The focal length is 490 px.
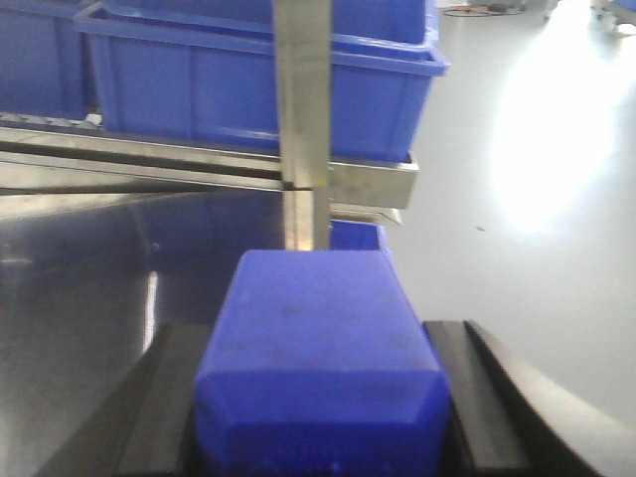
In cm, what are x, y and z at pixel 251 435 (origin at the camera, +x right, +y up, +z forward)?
(-1.0, -3.1, 7.2)

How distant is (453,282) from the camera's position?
1.62m

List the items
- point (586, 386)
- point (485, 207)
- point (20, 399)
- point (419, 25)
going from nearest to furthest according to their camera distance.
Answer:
point (20, 399), point (419, 25), point (586, 386), point (485, 207)

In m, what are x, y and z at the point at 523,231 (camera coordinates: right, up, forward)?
(0.769, -0.036, 1.856)

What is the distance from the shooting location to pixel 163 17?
0.61 metres

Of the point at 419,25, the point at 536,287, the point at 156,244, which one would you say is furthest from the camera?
the point at 536,287

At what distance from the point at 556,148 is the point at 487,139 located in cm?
32.4

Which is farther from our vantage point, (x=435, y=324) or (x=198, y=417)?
(x=435, y=324)

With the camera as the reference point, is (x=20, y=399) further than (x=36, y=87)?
No

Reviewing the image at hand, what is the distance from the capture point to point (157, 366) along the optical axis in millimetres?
92

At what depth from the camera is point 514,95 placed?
2987 mm

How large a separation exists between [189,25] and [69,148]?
23.6 centimetres

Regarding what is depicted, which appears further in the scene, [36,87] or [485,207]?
[485,207]

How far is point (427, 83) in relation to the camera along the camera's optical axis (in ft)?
2.17

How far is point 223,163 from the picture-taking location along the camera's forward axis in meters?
0.69

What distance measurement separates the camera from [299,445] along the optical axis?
7.2 centimetres

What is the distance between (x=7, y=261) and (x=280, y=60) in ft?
1.23

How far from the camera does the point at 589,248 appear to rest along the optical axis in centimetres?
176.4

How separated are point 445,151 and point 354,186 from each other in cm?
180.3

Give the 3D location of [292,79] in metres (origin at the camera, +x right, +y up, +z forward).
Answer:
(-0.030, 0.169, 0.587)

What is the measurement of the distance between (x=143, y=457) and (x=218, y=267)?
1.520 ft

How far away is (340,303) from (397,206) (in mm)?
652

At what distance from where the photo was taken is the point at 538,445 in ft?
0.23
